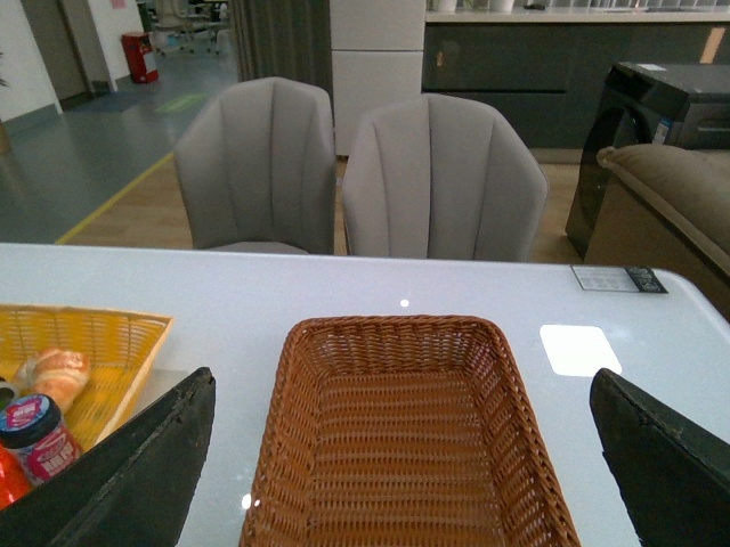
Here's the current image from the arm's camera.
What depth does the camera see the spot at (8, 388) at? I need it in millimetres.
Estimated at 502mm.
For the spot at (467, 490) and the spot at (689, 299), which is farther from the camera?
The spot at (689, 299), it's more distant.
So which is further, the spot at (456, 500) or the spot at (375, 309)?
I think the spot at (375, 309).
